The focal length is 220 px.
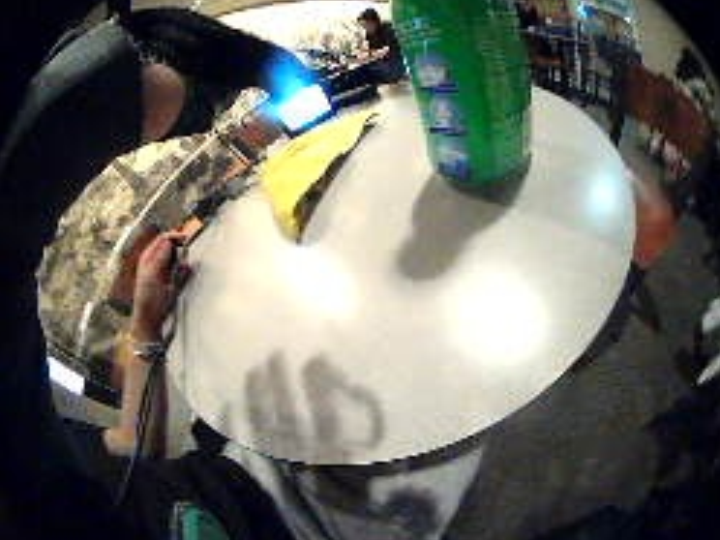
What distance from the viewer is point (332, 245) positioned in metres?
0.162

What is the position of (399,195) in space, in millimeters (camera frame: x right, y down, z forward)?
(29, -56, 160)

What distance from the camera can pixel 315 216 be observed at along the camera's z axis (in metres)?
0.183

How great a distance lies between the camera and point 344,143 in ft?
0.661

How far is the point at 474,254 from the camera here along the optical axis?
0.385ft

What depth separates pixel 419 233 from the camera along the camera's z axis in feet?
0.451

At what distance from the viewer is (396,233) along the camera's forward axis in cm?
14.5

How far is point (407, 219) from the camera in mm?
145

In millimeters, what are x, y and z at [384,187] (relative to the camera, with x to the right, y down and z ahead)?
(19, -67, 171)

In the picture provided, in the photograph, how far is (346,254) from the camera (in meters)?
0.153

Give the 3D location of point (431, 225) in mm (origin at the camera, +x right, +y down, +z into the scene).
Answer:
(46, -30, 138)

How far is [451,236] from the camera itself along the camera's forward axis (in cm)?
12.8
